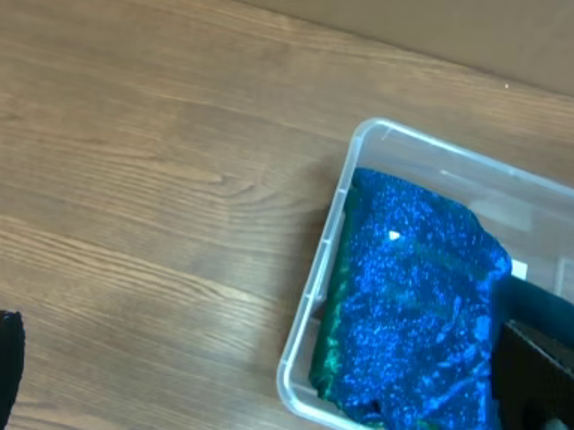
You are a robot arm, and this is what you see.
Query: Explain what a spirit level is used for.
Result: It is used to check whether a surface is perfectly horizontal or vertical.
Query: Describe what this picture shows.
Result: A clear plastic bin holding a shiny blue and green item sits on a brown wood-grain surface, with dark gripper parts at the lower edges.
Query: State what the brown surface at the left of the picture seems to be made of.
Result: wood or wood-look laminate
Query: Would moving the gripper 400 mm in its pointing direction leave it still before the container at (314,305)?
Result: no
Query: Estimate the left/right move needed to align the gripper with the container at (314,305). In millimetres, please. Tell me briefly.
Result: 54 mm right, roughly.
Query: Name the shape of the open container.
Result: rectangular with rounded corners
